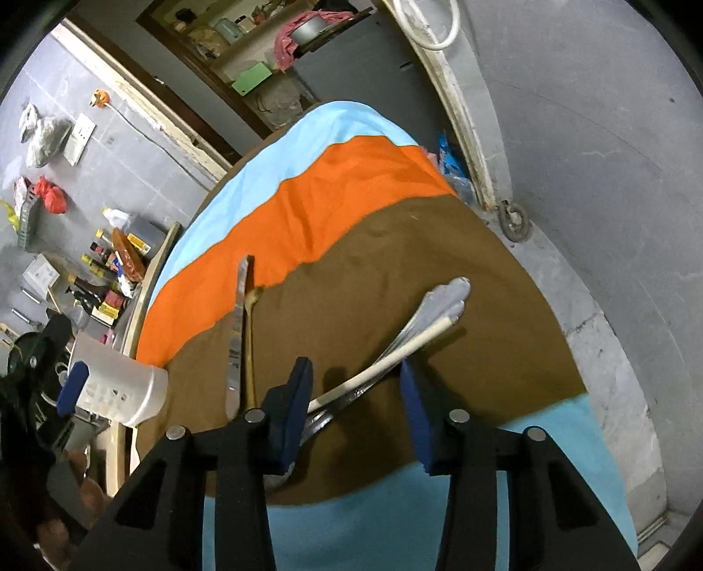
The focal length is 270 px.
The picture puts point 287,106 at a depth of 152.1cm.
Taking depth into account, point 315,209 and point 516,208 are 93.7cm apart.
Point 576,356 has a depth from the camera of 58.9cm.
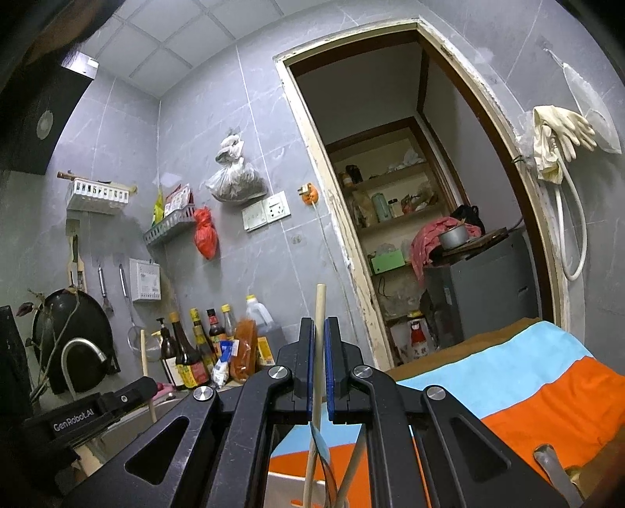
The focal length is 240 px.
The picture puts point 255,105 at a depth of 80.6cm.
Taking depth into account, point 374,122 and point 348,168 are 50.9cm apart.
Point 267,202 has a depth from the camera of 77.7cm.
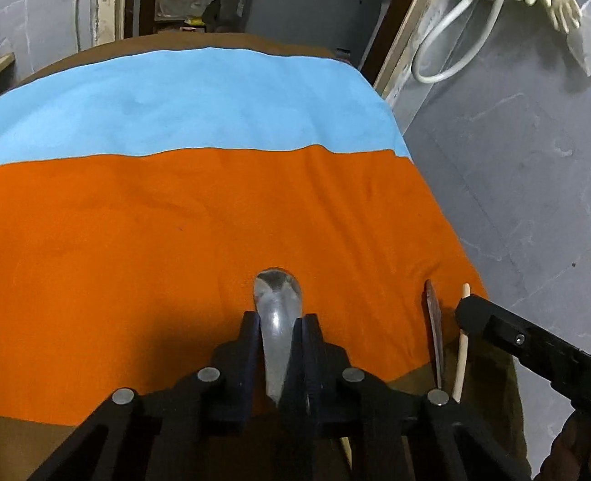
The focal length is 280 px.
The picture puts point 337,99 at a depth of 24.1cm.
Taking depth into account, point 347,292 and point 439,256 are 8.6cm apart.
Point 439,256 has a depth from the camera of 18.1cm.
